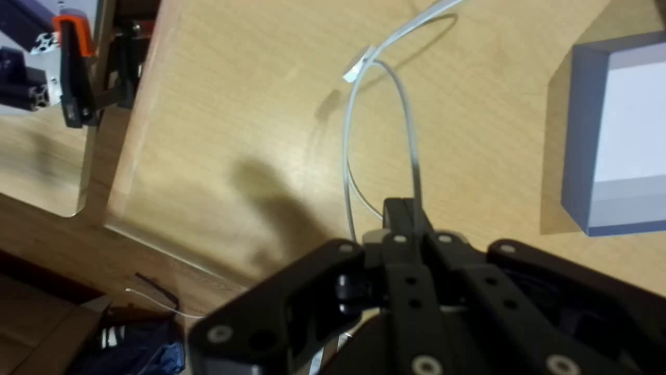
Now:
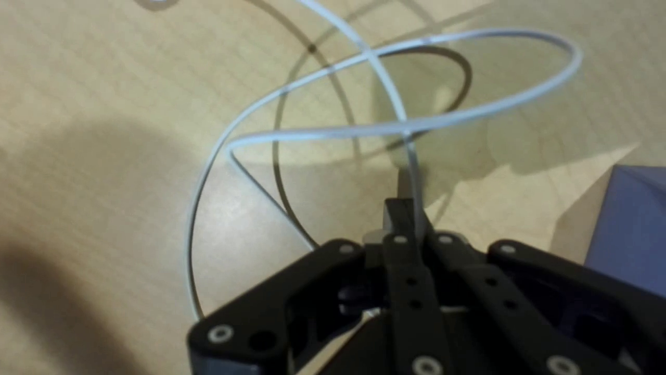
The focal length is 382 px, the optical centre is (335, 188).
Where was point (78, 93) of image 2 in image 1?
[283, 63]
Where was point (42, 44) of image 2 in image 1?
[265, 40]
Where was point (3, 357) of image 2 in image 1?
[240, 230]
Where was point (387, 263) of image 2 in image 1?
on the gripper
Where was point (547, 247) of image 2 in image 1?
[548, 100]
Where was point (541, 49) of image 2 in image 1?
out of view
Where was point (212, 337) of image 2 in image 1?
on the gripper
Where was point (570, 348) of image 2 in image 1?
on the gripper
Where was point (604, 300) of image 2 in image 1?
on the gripper
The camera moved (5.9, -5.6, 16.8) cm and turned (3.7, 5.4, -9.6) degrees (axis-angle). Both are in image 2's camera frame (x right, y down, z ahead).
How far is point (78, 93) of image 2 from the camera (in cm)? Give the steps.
Same point in image 1: (283, 63)
Lens distortion: small
Without the rotation = (283, 63) rotated by (-3.7, -5.4, 9.6) degrees = (267, 78)
Shift in x = 267 − 78 = 189 px
Pixels from centre = 267 − 335 = -68 px
Depth = (focal length × move right − pixels from centre × move ahead) / shift = (382 × 5.9 − (-68) × 16.8) / 189 = (2253.8 − (-1142.4)) / 189 = 3396.2 / 189 = 18.0 cm
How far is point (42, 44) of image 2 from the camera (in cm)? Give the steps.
Same point in image 1: (265, 40)
Lens distortion: small
Without the rotation = (265, 40) rotated by (-3.7, -5.4, 9.6) degrees = (253, 53)
Shift in x = 253 − 42 = 211 px
Pixels from centre = 253 − 335 = -82 px
Depth = (focal length × move right − pixels from centre × move ahead) / shift = (382 × 5.9 − (-82) × 16.8) / 211 = (2253.8 − (-1377.6)) / 211 = 3631.4 / 211 = 17.2 cm
